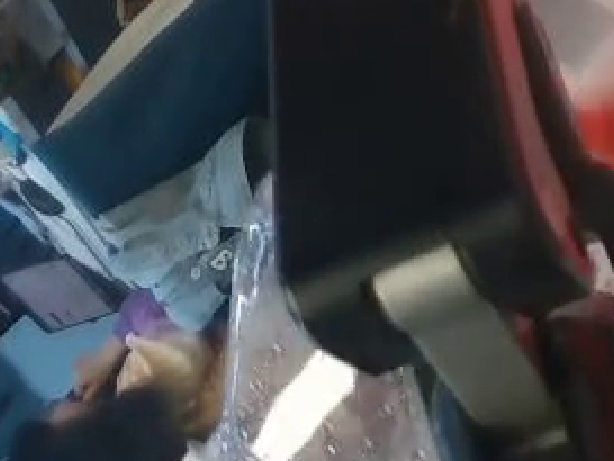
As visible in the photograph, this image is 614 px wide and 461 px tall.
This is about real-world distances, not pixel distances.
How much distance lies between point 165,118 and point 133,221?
15.4cm

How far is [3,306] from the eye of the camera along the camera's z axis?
311.5 cm

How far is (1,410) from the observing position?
4895mm

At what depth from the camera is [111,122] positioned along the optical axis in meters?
1.964

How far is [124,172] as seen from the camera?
1971mm

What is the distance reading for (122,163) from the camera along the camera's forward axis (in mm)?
1969

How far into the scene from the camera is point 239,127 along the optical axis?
1984mm

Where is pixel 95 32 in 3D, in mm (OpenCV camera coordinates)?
(-361, -338, 2425)

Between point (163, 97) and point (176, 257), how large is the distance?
0.744ft

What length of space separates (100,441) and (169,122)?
0.975m

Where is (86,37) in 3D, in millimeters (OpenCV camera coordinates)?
(-372, -326, 2396)

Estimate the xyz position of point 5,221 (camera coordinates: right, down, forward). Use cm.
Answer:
(-71.3, -1.8, 332.4)

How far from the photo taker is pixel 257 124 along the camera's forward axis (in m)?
2.015

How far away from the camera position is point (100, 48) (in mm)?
2423

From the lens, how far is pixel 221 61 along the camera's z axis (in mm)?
1999
